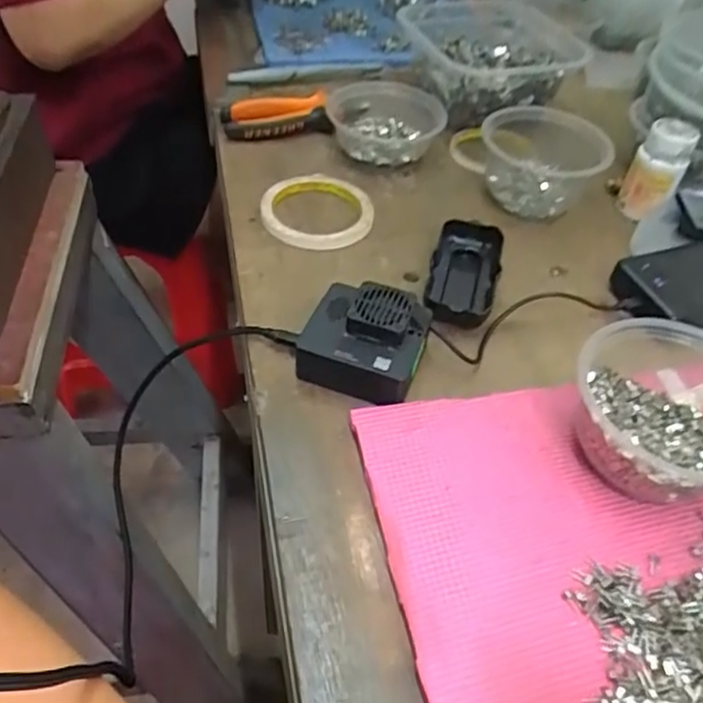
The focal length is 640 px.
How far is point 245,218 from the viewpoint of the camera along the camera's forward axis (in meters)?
0.548

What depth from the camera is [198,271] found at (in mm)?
1015

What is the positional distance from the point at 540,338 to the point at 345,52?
0.447 m

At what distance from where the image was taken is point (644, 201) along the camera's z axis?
22.96 inches

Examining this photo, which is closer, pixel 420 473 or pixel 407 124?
pixel 420 473

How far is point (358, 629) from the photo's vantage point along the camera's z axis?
33.4 centimetres

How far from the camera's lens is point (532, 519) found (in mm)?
372

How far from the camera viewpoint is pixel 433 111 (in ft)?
2.165

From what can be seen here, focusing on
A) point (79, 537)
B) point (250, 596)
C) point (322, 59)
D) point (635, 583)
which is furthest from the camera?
point (250, 596)

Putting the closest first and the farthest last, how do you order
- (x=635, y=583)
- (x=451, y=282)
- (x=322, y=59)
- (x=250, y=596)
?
1. (x=635, y=583)
2. (x=451, y=282)
3. (x=322, y=59)
4. (x=250, y=596)

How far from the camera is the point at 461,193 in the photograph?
56.0cm

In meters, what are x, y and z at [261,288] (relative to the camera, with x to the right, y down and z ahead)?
(-0.069, -0.048, 0.493)

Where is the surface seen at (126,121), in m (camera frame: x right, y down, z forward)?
(-0.267, -0.273, 0.761)

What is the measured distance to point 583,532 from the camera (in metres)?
0.367

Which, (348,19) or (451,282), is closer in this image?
(451,282)

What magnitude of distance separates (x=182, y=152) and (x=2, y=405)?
0.493 meters

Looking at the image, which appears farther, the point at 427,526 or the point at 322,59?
the point at 322,59

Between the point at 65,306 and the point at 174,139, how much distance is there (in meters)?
0.353

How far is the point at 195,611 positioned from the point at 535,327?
1.867ft

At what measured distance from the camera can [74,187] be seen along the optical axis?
0.615m

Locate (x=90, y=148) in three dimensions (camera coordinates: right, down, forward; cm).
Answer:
(-31.7, -24.7, 78.0)

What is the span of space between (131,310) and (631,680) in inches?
26.28

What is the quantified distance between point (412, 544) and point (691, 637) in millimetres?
146
